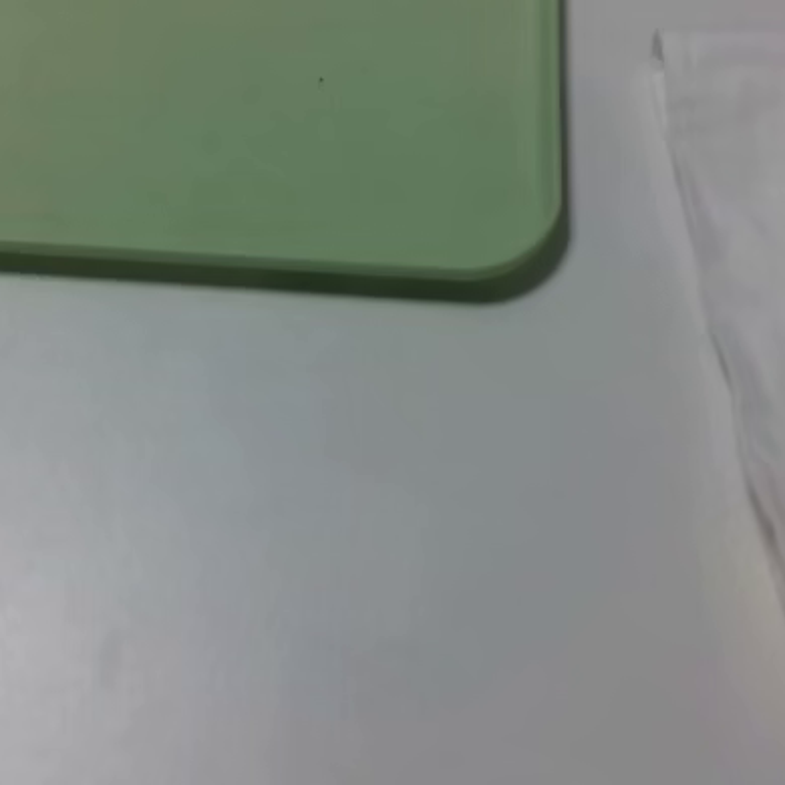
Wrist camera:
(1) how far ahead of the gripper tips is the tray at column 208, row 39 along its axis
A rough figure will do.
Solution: Roughly 0.31m ahead of the tips.
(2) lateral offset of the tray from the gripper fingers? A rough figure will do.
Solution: That's 0.04m to the left.
